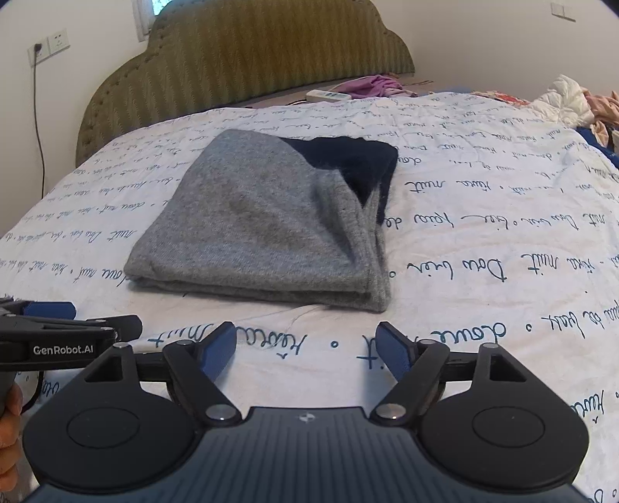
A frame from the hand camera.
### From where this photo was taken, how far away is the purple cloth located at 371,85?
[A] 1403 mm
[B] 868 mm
B

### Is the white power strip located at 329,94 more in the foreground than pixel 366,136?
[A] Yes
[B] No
B

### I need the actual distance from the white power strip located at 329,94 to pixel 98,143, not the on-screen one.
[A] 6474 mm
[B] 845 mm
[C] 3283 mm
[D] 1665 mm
B

